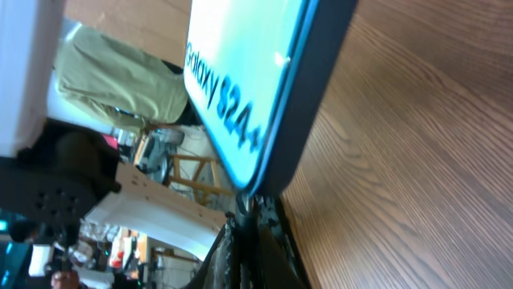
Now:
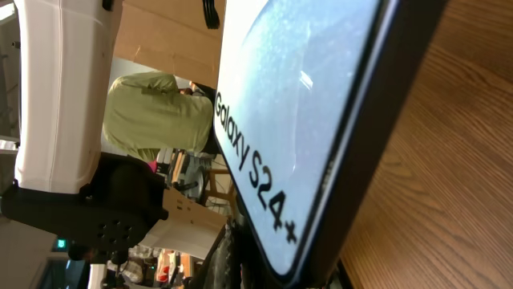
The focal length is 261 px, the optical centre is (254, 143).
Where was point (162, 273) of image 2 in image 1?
[116, 258]
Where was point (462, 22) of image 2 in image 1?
[427, 26]
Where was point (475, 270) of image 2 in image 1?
[415, 256]
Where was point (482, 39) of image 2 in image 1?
[442, 44]
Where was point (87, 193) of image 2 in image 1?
[27, 158]
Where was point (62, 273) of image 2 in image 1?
[1, 257]
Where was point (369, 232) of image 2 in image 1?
[325, 220]
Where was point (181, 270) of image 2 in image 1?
[137, 256]
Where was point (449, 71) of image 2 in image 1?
[411, 70]
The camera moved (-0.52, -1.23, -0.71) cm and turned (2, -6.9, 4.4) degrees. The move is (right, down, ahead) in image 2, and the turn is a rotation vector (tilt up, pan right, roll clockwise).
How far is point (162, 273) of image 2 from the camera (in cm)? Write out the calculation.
Same point in image 1: (116, 258)
Lens distortion: small
Corrected for the turn = (116, 258) rotated by (-2, 6.9, -4.4) degrees = (161, 271)
Disparity in y = 271 − 273 = -2 px, too small to triangulate
Depth by eye ≈ 171.7 cm
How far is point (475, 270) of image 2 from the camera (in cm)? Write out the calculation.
Same point in image 1: (415, 256)
Lens distortion: small
Corrected for the turn = (415, 256) rotated by (-2, 6.9, -4.4) degrees = (475, 263)
Disparity in y = 263 − 270 = -7 px, too small to triangulate
Depth by eye ≈ 29.4 cm
